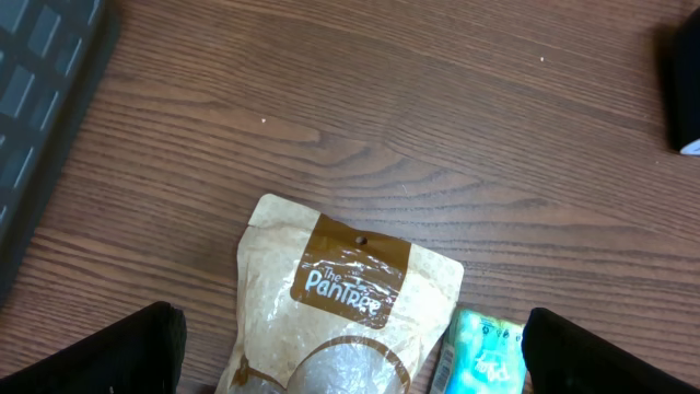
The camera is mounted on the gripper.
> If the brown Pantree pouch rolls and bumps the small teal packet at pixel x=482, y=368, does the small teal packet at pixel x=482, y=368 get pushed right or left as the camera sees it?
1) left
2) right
2)
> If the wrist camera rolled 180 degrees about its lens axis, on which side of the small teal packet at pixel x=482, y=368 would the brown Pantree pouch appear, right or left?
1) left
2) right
2)
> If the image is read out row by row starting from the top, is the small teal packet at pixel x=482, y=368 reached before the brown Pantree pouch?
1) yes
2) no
2)
